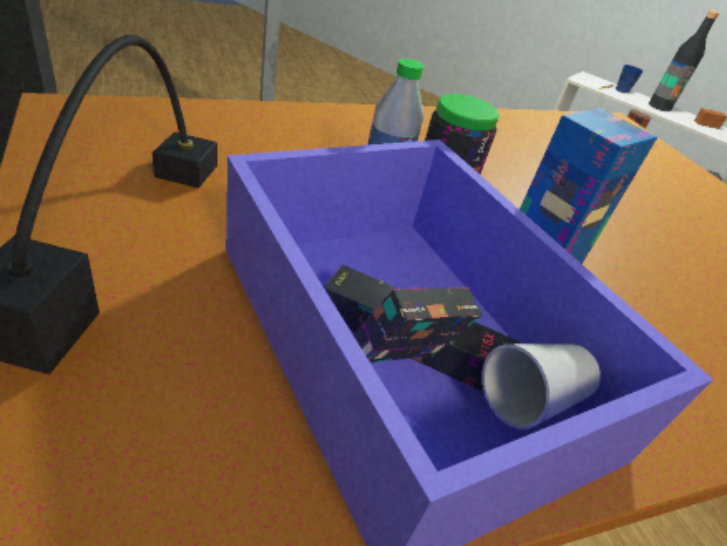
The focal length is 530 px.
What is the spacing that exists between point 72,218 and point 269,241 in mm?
289

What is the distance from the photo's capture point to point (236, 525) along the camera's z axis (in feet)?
1.212

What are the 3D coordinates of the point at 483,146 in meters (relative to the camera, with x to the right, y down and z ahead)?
(0.148, -0.156, 0.659)

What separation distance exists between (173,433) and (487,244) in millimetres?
367

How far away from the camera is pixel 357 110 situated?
96.3 cm

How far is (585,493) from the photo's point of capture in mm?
444

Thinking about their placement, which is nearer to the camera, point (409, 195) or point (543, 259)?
point (543, 259)

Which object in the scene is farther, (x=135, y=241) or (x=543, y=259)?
(x=135, y=241)

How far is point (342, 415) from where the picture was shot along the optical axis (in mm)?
373

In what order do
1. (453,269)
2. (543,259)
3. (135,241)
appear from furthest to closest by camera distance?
(453,269) → (135,241) → (543,259)

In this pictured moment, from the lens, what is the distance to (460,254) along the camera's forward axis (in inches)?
24.44

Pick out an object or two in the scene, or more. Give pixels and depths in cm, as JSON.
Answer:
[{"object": "cup", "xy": [525, 384], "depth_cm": 47.7}, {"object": "box", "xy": [415, 322], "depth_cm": 40.1}]

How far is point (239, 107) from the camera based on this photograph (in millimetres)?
886

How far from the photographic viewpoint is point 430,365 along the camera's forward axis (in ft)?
1.683

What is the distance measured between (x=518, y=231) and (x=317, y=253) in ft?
0.745

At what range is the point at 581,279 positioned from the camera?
1.562ft

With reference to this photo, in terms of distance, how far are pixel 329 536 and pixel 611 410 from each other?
217mm

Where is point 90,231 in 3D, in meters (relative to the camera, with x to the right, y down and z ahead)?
(-0.305, -0.046, 0.578)
